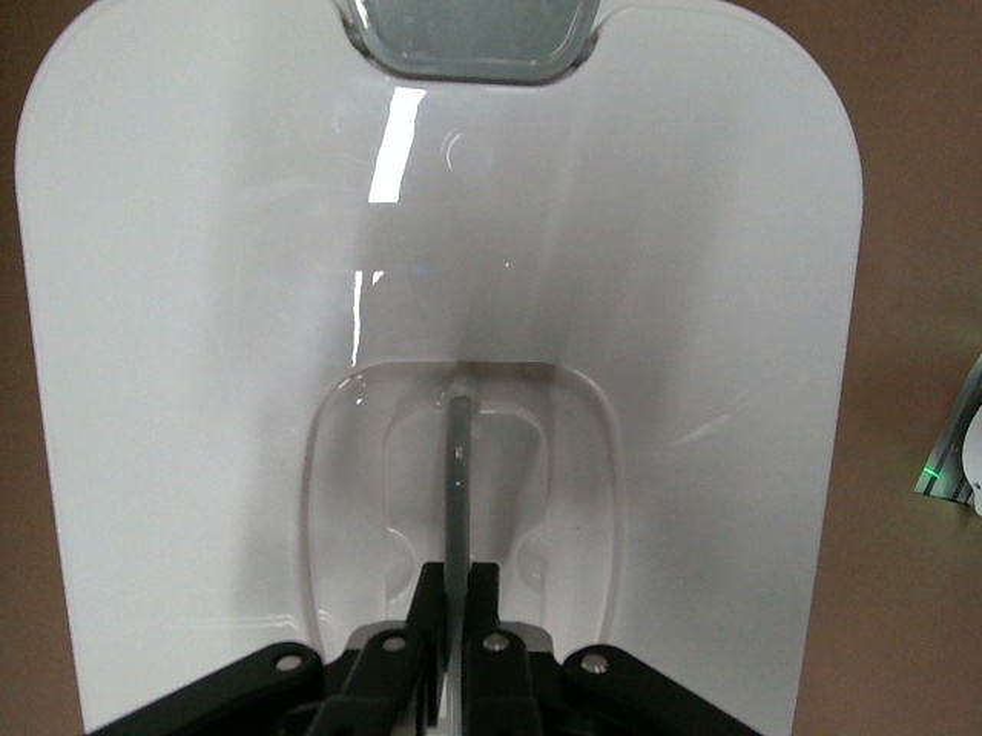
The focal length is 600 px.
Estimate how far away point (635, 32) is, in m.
0.163
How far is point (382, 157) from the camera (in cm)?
17.0
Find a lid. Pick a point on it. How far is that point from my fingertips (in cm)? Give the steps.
Where the fingertips would meet: pixel (458, 599), depth: about 16.4 cm
Lid: pixel (230, 307), depth: about 17.9 cm
Ahead = object depth - fingertip depth = 17.9 - 16.4 = 1.5 cm
Right of the fingertips: about -7.0 cm
Down from the fingertips: about -8.3 cm
Distance = sqrt(ahead^2 + right^2 + down^2) = sqrt(1.5^2 + (-7.0)^2 + (-8.3)^2) = 11.0 cm
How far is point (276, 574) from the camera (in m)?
0.189
